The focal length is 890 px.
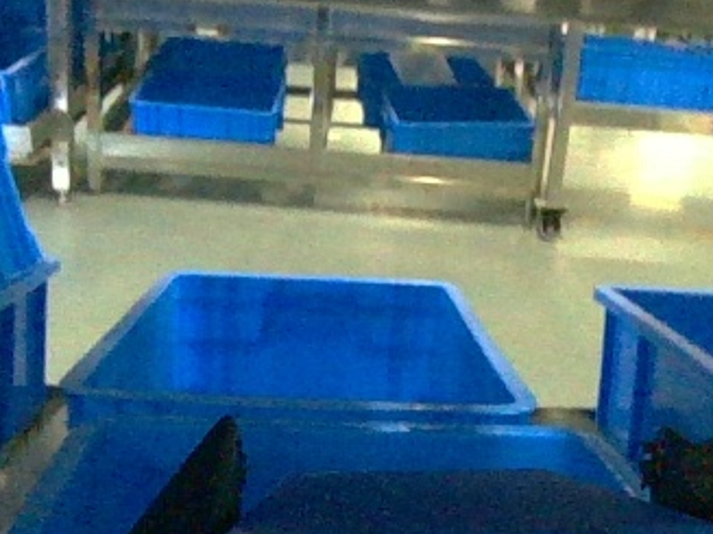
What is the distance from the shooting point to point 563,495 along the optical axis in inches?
3.01

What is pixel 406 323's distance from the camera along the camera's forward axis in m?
0.982

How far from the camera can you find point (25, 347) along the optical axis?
0.925 metres

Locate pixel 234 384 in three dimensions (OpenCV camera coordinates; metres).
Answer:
(-0.137, 0.133, 1.000)

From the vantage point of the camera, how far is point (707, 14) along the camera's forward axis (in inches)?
32.94

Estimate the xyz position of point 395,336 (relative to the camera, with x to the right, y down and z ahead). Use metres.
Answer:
(0.045, 0.078, 0.986)

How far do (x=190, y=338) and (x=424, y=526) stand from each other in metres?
0.931

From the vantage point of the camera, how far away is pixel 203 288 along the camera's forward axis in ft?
3.199

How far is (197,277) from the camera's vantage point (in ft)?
3.194

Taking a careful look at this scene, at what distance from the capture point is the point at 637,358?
876 millimetres

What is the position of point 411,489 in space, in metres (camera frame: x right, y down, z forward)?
(0.005, 0.020, 0.078)

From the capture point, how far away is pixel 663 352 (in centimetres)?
81.8

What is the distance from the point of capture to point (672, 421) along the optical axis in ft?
2.621

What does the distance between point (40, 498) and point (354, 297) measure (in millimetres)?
567
